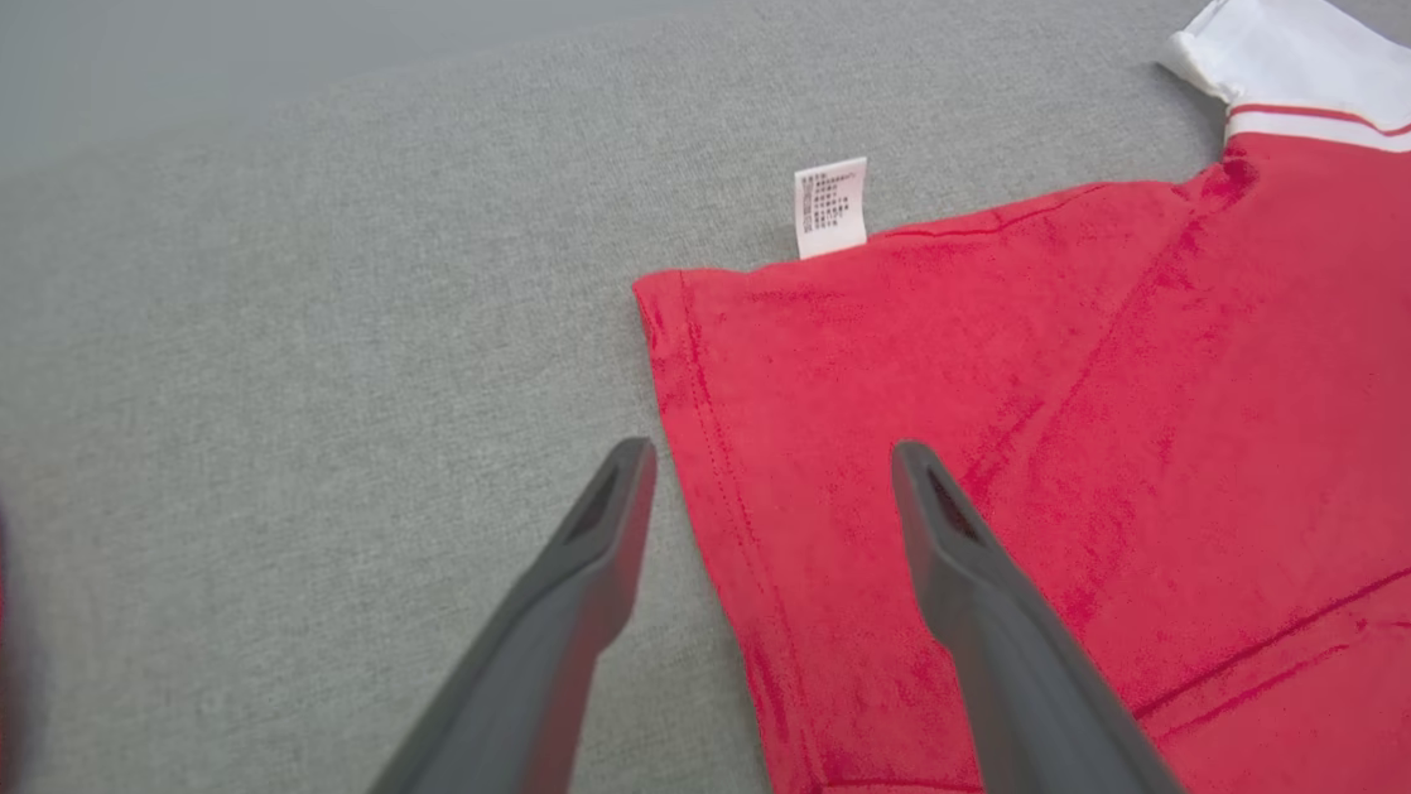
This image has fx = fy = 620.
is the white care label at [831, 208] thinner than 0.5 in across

no

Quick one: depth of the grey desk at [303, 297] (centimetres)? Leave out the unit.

22.3

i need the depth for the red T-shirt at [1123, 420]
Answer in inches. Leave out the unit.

8.2

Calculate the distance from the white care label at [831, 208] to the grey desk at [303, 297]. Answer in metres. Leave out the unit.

0.198

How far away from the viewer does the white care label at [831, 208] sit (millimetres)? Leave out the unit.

228

